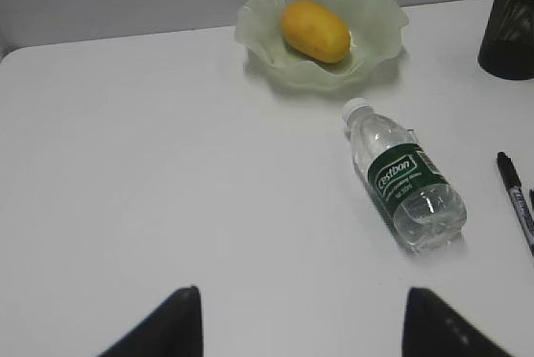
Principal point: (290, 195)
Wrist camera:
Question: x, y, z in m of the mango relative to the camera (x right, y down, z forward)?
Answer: (0.029, -0.197, 0.571)

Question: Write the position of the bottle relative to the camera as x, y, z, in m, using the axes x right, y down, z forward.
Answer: (0.113, 0.014, 0.388)

